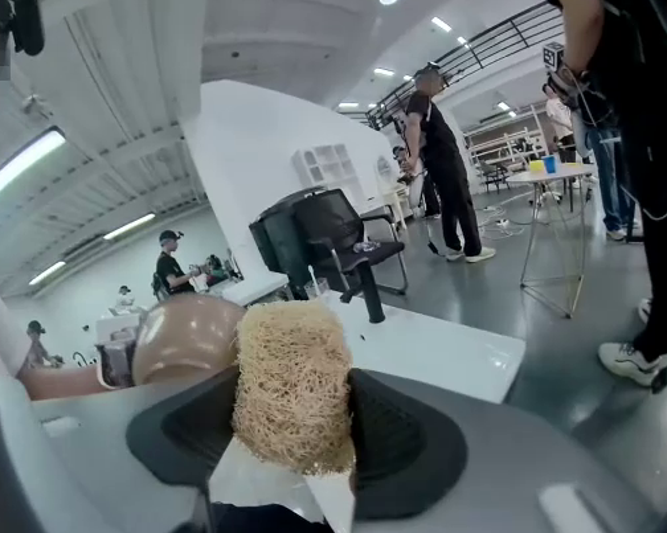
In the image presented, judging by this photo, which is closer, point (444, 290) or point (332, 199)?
point (444, 290)

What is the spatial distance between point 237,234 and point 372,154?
11.851 feet

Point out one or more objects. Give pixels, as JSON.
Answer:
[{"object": "bowl", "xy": [184, 339]}, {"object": "scrubber", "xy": [290, 384]}]

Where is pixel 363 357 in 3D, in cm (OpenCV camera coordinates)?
(7.5, 21.4, 45.2)

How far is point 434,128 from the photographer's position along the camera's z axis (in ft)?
4.426

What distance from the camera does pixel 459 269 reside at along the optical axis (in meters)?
1.646

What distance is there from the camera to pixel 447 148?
1.376m

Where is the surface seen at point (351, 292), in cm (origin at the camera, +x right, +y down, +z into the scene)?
(4.5, 6.5, 49.4)

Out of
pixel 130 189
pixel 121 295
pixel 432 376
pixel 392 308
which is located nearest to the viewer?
pixel 432 376

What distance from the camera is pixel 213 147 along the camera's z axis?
1709 millimetres

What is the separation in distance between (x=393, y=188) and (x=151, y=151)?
4231 millimetres

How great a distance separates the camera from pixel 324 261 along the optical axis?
1.545 meters

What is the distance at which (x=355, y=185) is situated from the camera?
3.551m

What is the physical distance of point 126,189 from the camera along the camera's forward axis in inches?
85.47

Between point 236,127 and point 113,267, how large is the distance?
4115 millimetres

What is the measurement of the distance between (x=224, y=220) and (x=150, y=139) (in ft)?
5.042

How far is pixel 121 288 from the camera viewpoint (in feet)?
9.665

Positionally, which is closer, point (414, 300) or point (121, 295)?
point (414, 300)
